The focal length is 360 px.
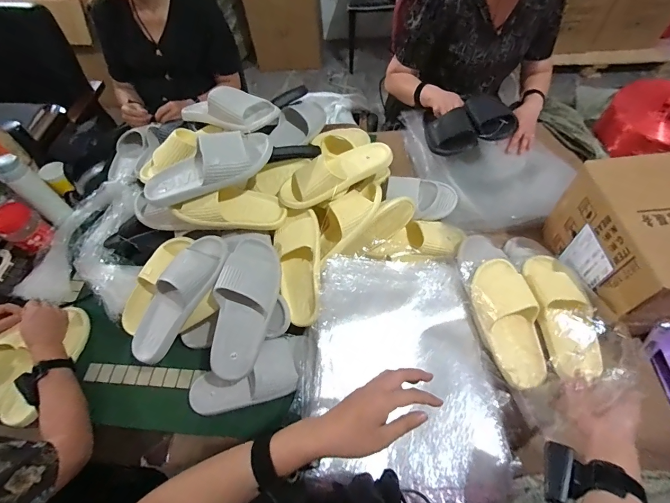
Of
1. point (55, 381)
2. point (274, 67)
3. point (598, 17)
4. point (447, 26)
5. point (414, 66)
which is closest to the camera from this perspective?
point (55, 381)

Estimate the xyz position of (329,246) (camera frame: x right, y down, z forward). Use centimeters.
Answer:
(-1.2, -1.0, 77.7)

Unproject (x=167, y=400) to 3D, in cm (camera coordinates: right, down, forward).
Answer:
(-33.7, 29.8, 71.8)

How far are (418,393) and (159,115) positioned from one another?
3.674 ft

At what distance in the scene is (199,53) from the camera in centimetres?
126.9

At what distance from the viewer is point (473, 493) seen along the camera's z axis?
577 millimetres

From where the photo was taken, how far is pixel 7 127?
2.971 ft

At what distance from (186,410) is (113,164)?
760 millimetres

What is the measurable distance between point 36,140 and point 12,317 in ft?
1.877

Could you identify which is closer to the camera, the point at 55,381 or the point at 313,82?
the point at 55,381

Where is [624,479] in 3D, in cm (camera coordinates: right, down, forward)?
(33.6, 26.5, 41.5)

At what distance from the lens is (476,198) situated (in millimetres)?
926

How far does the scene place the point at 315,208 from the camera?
77.8 centimetres

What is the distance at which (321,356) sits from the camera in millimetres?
684

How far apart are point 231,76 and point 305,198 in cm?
76.7

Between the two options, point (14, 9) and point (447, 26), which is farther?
point (14, 9)

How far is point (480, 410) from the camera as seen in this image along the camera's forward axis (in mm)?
635

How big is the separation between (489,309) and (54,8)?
240.3 cm

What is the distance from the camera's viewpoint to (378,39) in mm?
2049

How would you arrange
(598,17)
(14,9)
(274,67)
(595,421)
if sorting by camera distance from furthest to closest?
1. (274,67)
2. (598,17)
3. (14,9)
4. (595,421)

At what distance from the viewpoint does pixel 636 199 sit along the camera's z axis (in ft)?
2.042

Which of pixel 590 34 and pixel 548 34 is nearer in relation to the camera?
pixel 548 34

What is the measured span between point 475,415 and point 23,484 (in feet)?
2.404
